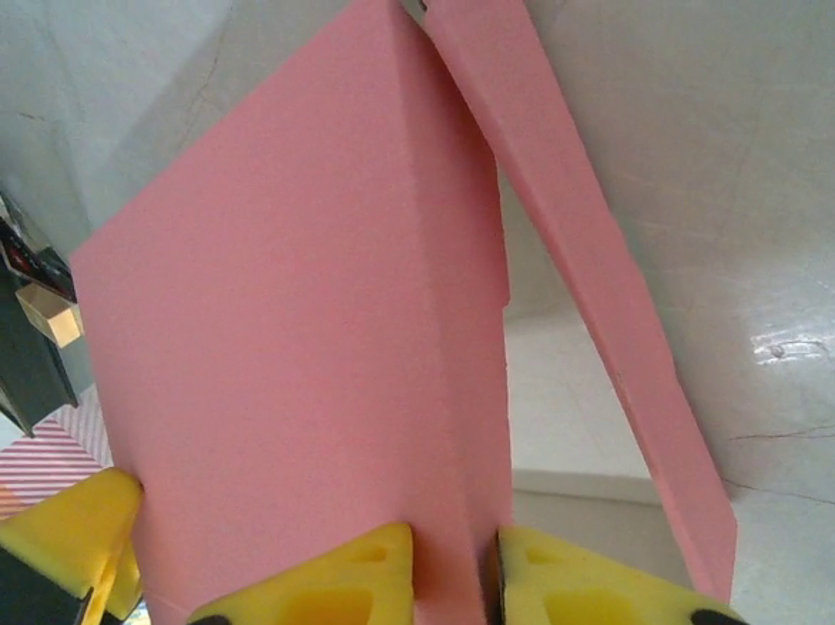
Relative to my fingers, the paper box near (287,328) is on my left.
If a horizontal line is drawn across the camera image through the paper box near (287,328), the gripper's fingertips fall below it.
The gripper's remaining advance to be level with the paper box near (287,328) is 31 mm.
